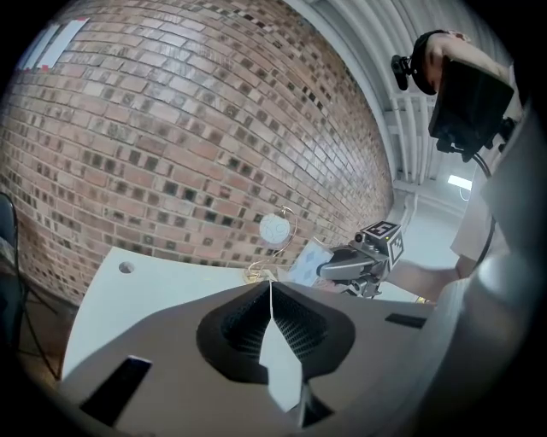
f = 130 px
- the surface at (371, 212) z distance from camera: 60.4 in
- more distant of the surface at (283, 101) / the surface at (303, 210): the surface at (303, 210)
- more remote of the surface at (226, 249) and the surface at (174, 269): the surface at (226, 249)
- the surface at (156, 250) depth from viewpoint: 17.5 in
